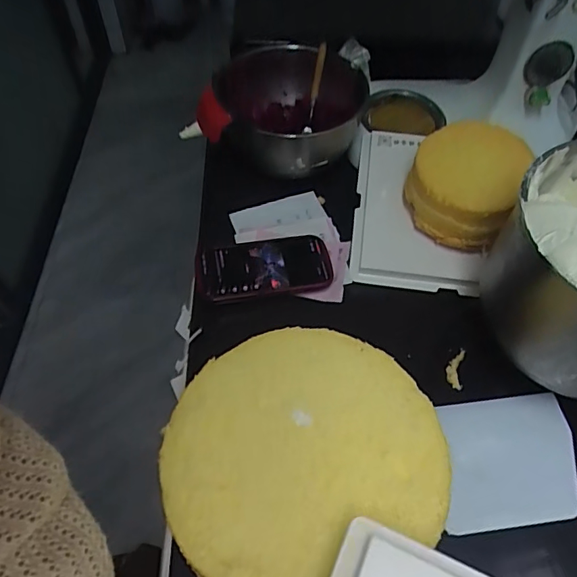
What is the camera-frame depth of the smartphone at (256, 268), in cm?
61.6
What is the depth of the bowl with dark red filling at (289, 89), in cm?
69.0
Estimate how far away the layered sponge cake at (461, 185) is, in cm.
60.5
